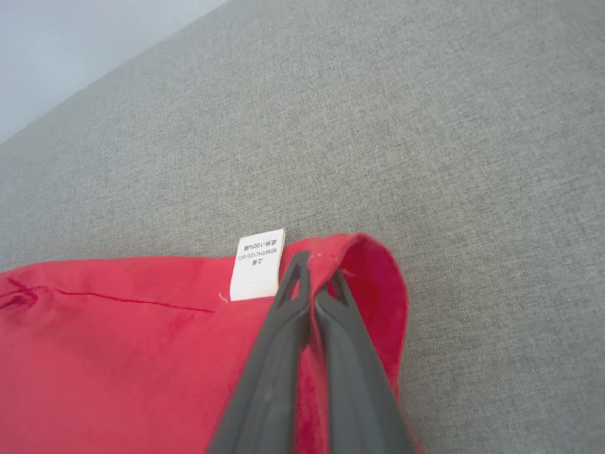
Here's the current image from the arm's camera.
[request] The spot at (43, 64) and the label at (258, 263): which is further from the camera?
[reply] the spot at (43, 64)
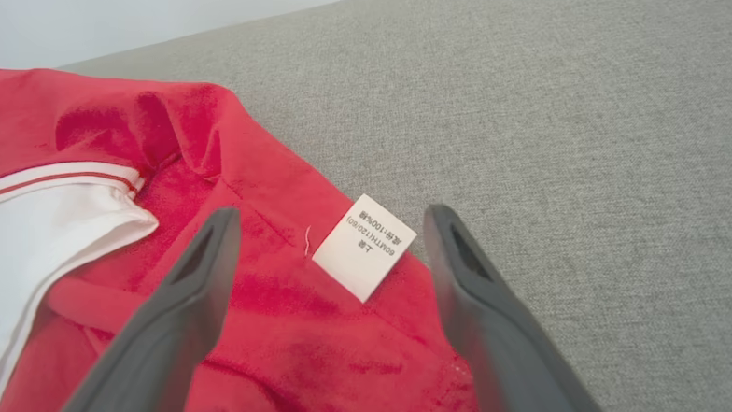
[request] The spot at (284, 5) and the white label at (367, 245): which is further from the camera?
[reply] the spot at (284, 5)
